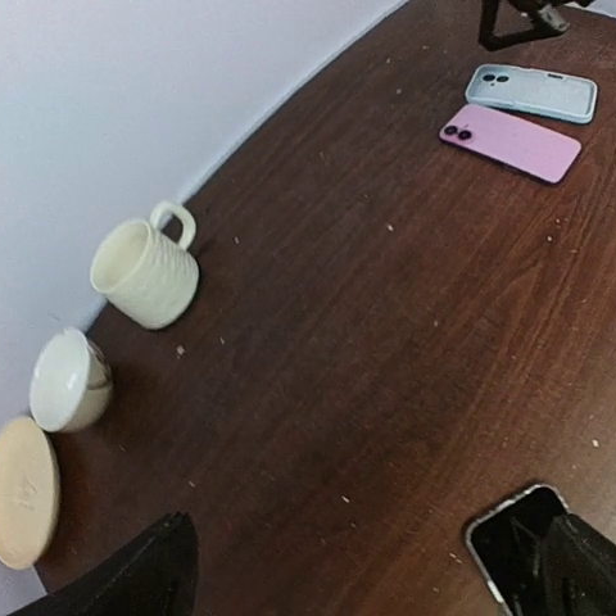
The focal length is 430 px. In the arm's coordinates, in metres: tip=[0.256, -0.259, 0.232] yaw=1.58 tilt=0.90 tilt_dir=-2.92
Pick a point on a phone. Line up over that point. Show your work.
Phone: at (542, 153)
Going straight down, the gripper lands at: (449, 524)
Offset right in the picture ≈ 0.124 m
Offset up in the picture ≈ 0.332 m
Picture right, in the arm's axes = (cos(yaw), sin(yaw)) = (cos(1.58), sin(1.58)) = (-0.009, 1.000)
Picture up, in the arm's axes = (-sin(yaw), cos(yaw)) = (-1.000, -0.009)
Move = offset right × picture right + offset up × picture up = 0.124 × (-0.009, 1.000) + 0.332 × (-1.000, -0.009) = (-0.333, 0.121) m
Goal = tip + move = (0.256, -0.259) + (-0.333, 0.121) = (-0.077, -0.138) m
Length of the move = √((-0.333)² + 0.121²) = 0.354 m
Already lined up (within 0.02 m)? 0.354 ≥ 0.02, so no
